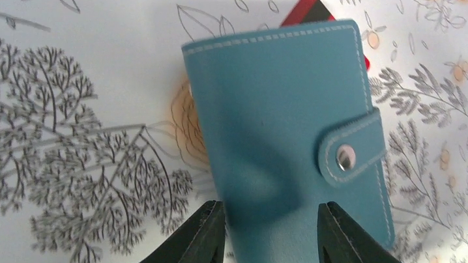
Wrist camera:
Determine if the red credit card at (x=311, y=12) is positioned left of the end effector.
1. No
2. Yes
1. No
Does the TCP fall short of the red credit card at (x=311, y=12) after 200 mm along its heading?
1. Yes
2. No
2. No
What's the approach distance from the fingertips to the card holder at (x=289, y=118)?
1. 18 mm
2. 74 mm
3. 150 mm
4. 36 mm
1. 18 mm
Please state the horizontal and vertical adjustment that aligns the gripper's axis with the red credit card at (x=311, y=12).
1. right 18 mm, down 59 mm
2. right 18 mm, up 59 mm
2. right 18 mm, up 59 mm
